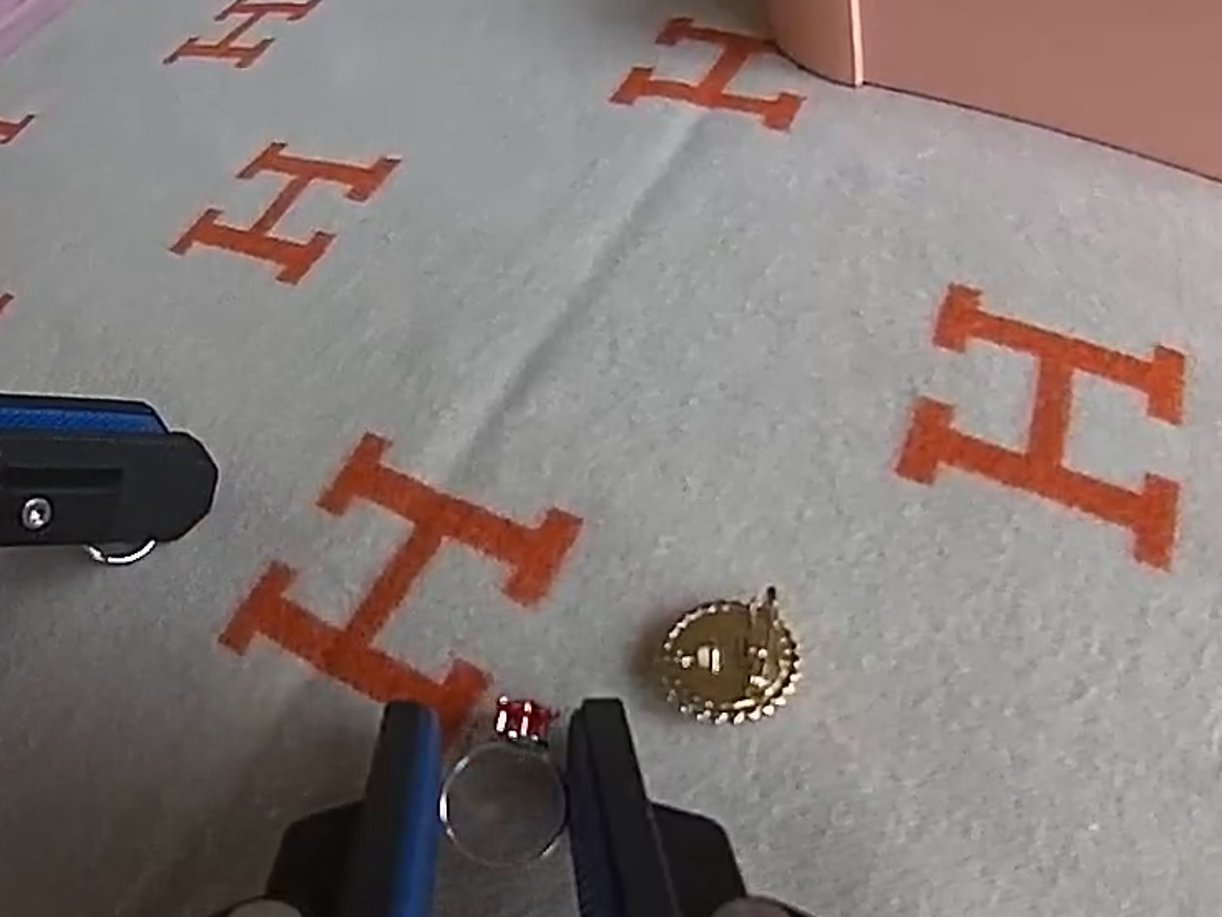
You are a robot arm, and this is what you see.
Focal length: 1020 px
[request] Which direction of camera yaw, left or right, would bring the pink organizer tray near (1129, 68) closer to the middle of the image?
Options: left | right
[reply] right
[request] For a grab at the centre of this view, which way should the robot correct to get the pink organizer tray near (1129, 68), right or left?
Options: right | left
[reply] right
